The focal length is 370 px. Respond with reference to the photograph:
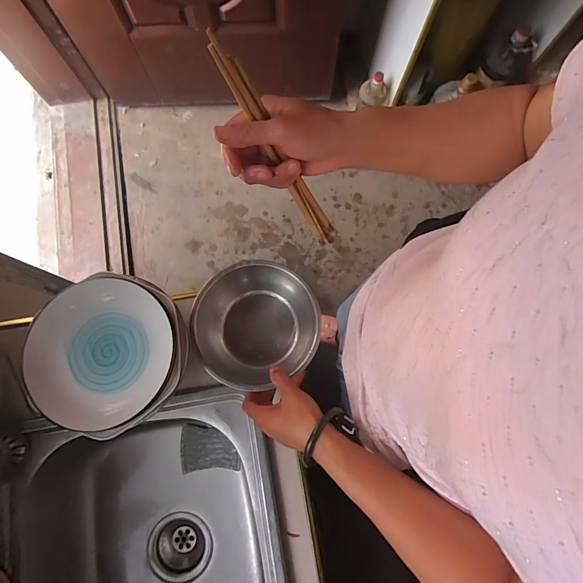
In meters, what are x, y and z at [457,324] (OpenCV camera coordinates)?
(0.101, 0.020, 0.224)

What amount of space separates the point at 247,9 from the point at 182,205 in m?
0.71

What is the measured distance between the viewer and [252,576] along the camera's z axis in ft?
2.08

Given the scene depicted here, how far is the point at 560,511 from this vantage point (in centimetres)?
16.7

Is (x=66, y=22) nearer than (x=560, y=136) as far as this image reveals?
No

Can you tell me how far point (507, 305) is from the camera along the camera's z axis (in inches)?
7.83

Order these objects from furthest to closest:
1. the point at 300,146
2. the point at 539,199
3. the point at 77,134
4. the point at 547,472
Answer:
the point at 77,134 > the point at 300,146 > the point at 539,199 > the point at 547,472

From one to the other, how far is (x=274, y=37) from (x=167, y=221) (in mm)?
795

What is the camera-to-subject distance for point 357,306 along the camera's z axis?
49.2 cm

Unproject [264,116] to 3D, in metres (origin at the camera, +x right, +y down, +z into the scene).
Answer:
(-0.023, -0.155, 0.325)

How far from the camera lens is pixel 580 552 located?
0.16 metres

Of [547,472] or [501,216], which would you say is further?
[501,216]

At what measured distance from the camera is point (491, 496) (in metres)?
0.19

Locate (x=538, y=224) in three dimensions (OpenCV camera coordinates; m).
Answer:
(0.131, -0.035, 0.195)

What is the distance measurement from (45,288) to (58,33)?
1071 millimetres

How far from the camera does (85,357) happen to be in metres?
0.46

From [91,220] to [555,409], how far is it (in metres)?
1.72

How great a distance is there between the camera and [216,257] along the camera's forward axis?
1.56 m

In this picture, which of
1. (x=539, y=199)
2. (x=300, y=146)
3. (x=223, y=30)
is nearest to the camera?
(x=539, y=199)

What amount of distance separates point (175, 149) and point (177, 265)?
1.699ft

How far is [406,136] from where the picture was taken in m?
0.36

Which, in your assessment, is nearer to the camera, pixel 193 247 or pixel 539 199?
pixel 539 199

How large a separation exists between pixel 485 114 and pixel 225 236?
4.027 ft
